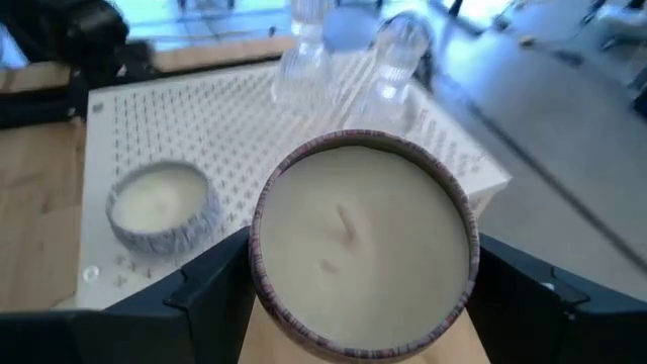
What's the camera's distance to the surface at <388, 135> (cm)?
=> 9.2
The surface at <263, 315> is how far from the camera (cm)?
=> 33.6
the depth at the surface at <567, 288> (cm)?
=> 6.4
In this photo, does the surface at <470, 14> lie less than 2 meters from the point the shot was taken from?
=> No
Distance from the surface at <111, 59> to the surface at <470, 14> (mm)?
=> 3338
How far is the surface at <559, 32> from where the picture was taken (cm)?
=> 292.7
